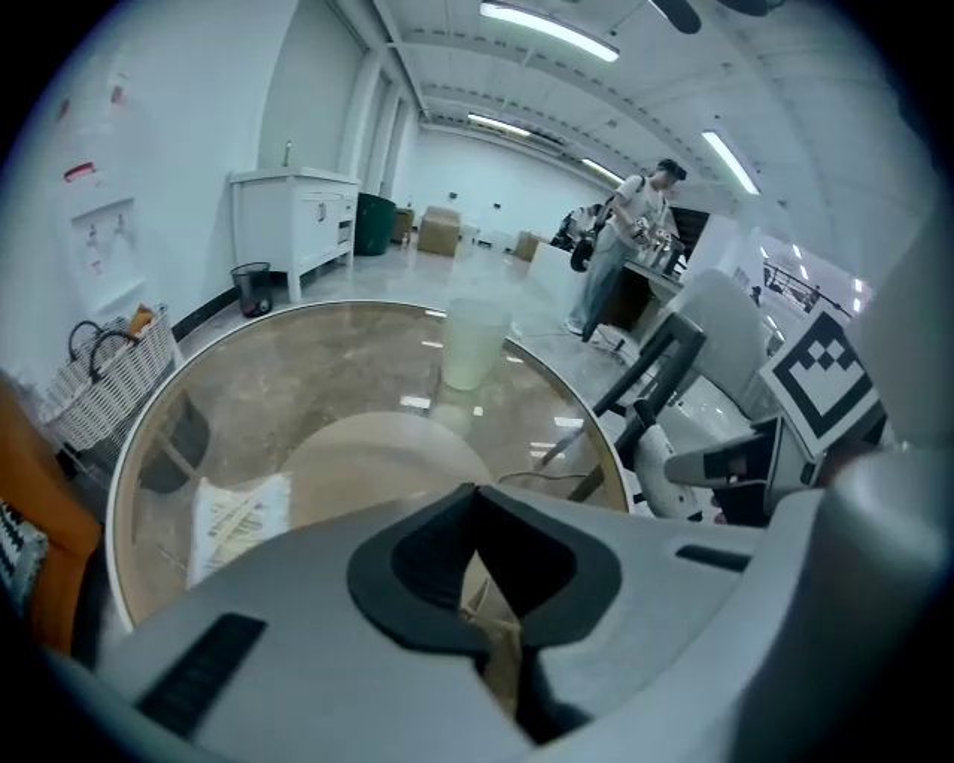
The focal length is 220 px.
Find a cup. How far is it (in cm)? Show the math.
Location: (474, 342)
Opposite edges: (443, 341), (502, 350)
Size in the image = √((502 − 443)² + (350 − 341)²) = 60 px
True size ≈ 6.9 cm
Depth = focal length × true size ÷ size in the image = 220 × 6.9 ÷ 60 = 25.3 cm
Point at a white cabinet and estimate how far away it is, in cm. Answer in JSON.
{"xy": [291, 224], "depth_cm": 88.5}
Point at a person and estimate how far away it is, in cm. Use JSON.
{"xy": [628, 246], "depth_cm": 136.1}
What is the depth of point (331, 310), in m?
0.374
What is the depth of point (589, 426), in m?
0.311
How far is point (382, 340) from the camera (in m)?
0.444
